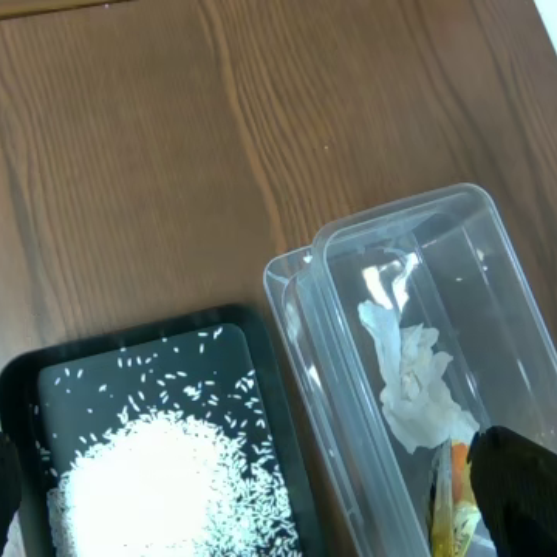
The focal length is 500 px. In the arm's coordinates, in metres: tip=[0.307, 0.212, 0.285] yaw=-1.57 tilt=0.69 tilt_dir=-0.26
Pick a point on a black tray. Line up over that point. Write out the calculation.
Black tray: at (19, 384)
Where the gripper would land: (159, 402)
Gap right in the picture ≈ -0.101 m
Gap up in the picture ≈ 0.012 m
Picture right, in the arm's axes = (cos(yaw), sin(yaw)) = (cos(-1.57), sin(-1.57)) = (0.001, -1.000)
Picture up, in the arm's axes = (-sin(yaw), cos(yaw)) = (1.000, 0.001)
Move = gap right × picture right + gap up × picture up = -0.101 × (0.001, -1.000) + 0.012 × (1.000, 0.001) = (0.012, 0.101) m
New position = tip + move = (0.307, 0.212) + (0.012, 0.101) = (0.319, 0.313) m
Length of the move = √(0.012² + 0.101²) = 0.102 m
Lined up before the move (within 0.02 m)? 0.102 ≥ 0.02, so no
